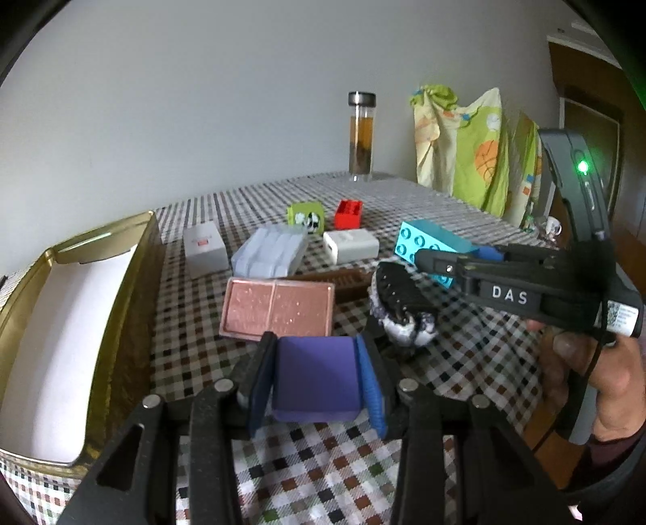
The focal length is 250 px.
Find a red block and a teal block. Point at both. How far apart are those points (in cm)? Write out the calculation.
Red block: pixel (348, 212), depth ≈ 31.2 cm
Teal block: pixel (418, 234), depth ≈ 19.0 cm
Offset across the image ≈ 6.4 cm
Depth offset = 31.2 - 19.0 = 12.2 cm
Straight-line distance = √(offset across the image² + depth offset²) = √(6.4² + 12.2²) = 13.8 cm
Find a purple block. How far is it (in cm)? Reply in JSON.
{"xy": [317, 387], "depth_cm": 9.5}
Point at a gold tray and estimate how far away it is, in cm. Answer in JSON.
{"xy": [122, 370], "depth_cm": 9.4}
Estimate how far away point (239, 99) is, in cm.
40.2
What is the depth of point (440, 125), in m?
0.607
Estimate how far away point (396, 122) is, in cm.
60.5
